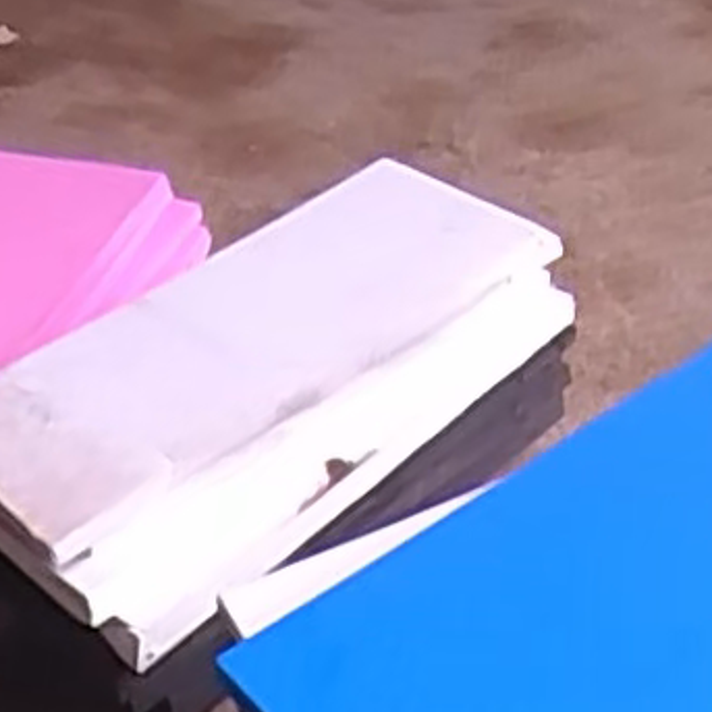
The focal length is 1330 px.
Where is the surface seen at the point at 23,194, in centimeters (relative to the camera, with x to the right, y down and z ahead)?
(-20.1, -9.8, 82.5)

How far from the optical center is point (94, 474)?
1.808 feet

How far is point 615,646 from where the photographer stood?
17.81 inches

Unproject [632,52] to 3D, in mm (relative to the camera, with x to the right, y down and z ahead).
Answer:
(221, -243, 1057)

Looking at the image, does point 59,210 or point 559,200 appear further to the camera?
point 559,200

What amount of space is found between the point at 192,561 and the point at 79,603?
48mm

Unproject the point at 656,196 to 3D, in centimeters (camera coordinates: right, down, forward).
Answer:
(20.5, -10.9, 89.5)

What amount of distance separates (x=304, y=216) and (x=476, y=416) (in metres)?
0.140

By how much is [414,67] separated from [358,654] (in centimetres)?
71.3

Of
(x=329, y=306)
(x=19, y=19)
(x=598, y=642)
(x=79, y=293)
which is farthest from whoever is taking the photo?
(x=19, y=19)

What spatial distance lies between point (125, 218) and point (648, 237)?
0.336 meters

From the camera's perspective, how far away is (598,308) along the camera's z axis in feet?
2.646

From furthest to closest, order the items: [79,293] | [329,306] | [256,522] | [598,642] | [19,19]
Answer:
[19,19] → [79,293] → [329,306] → [256,522] → [598,642]

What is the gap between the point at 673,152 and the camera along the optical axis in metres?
0.931

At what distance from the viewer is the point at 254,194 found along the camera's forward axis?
950mm

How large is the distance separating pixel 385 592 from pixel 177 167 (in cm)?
58.9

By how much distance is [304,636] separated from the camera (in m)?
0.452

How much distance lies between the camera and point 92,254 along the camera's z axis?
79.2 cm

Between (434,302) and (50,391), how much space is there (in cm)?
17.9

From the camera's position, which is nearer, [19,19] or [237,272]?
[237,272]

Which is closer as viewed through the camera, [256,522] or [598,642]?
[598,642]

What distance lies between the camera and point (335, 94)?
3.400ft

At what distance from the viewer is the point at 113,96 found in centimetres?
107.2
